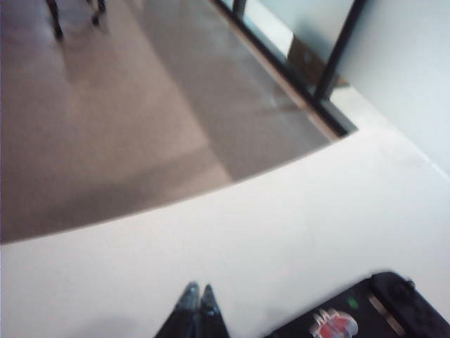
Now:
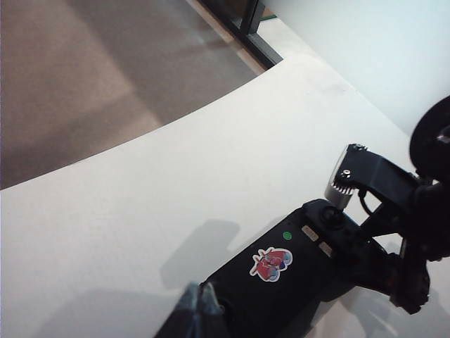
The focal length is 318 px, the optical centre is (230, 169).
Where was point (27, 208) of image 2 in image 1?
[123, 240]
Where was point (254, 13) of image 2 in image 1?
[329, 82]
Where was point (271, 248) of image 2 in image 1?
[337, 315]
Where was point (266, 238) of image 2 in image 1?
[332, 303]
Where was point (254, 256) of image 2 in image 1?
[318, 319]
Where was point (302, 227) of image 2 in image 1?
[370, 297]
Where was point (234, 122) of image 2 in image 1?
[306, 185]
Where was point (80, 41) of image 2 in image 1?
[170, 99]
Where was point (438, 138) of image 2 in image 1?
moved
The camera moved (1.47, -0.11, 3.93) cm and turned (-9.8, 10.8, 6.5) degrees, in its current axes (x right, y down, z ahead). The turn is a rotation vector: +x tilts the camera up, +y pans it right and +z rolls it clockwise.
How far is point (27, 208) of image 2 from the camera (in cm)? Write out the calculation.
Match in image 1: (123, 240)
Lens distortion: small
Corrected for the turn = (123, 240) rotated by (9.8, -10.8, -6.5) degrees = (61, 204)
Disparity in x = 61 − 27 = 34 px
Pixels from centre = 61 − 230 = -169 px
Depth = (focal length × move right − pixels from centre × move ahead) / disparity = (318 × 1.47 − (-169) × 3.93) / 34 = (467.46 − (-664.17)) / 34 = 1131.63 / 34 = 33.3 cm
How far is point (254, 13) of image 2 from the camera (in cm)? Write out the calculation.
Match in image 1: (329, 82)
Lens distortion: small
Corrected for the turn = (329, 82) rotated by (9.8, -10.8, -6.5) degrees = (257, 17)
Disparity in y = 17 − 13 = 4 px, too small to triangulate
Estimated depth ≈ 181.2 cm
